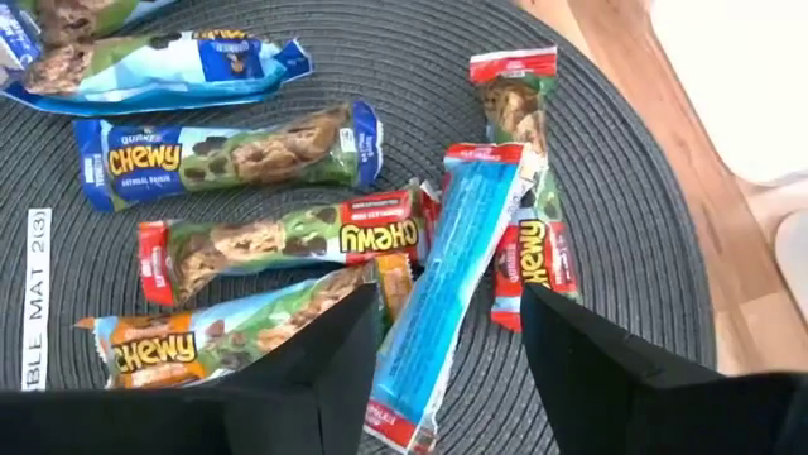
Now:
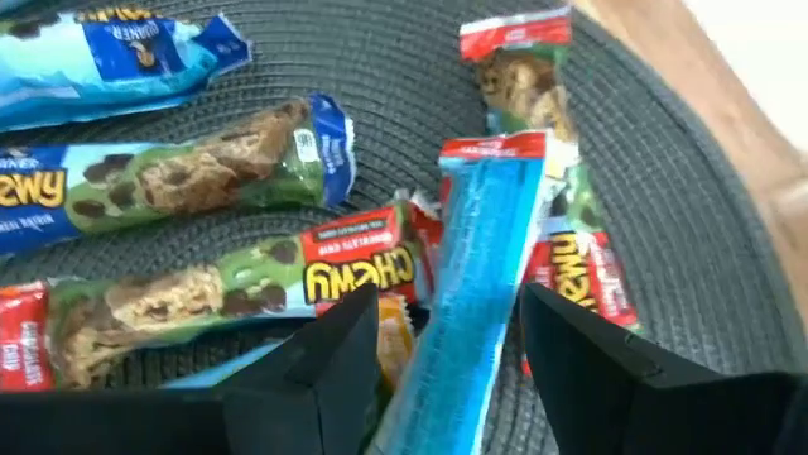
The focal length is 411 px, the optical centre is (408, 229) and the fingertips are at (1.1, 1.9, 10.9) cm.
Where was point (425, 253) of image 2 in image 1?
[427, 226]
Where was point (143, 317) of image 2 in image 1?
[233, 249]
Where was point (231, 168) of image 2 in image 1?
[293, 153]
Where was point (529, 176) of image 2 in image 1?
[506, 176]
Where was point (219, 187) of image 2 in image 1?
[283, 166]
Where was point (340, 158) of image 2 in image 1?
[371, 151]
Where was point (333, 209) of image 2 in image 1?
[363, 188]
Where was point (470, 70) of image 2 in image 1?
[476, 89]
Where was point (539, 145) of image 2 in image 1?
[517, 155]
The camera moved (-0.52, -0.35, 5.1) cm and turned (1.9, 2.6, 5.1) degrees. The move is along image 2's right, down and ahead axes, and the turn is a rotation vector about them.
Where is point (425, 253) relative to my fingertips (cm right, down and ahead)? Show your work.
Same point in image 1: (427, 226)
Lens distortion: small
Corrected for the turn = (427, 226) rotated by (-1.9, -2.6, -5.1) degrees = (409, 239)
Disparity in x = 409 − 425 = -16 px
Pixels from centre = 409 − 408 = 1 px
Depth = (focal length × move right − pixels from centre × move ahead) ÷ disparity = (411 × (-0.52) − 1 × 5.1) ÷ (-16) = (-213.72 − 5.1) ÷ (-16) = -218.82 ÷ (-16) = 13.7 cm
Right of the camera = (x − centre x) × depth ÷ focal length = (425 − 408) × 13.7 ÷ 411 = 0.6 cm
Down from the camera = (y − centre y) × depth ÷ focal length = (253 − 229) × 13.7 ÷ 411 = 0.8 cm
Offset = (right, down, depth) − fingertips = (0.6, 0.8, 13.7) − (1.1, 1.9, 10.9) = (-0.5, -1.1, 2.8) cm
Between the fingers? no
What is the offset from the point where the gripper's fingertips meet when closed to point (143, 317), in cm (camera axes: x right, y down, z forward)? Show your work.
Same point in image 1: (233, 249)
Lens distortion: small
Corrected for the turn = (233, 249) rotated by (-1.9, -2.6, -5.1) degrees = (213, 280)
Disparity in x = 213 − 143 = 70 px
Pixels from centre = 213 − 408 = -195 px
Depth = (focal length × move right − pixels from centre × move ahead) ÷ disparity = (411 × (-0.52) − (-195) × 5.1) ÷ 70 = (-213.72 − (-994.5)) ÷ 70 = 780.78 ÷ 70 = 11.2 cm
Right of the camera = (x − centre x) × depth ÷ focal length = (143 − 408) × 11.2 ÷ 411 = -7.2 cm
Down from the camera = (y − centre y) × depth ÷ focal length = (317 − 229) × 11.2 ÷ 411 = 2.4 cm
Offset = (right, down, depth) − fingertips = (-7.2, 2.4, 11.2) − (1.1, 1.9, 10.9) = (-8.3, 0.5, 0.3) cm
Between the fingers? no
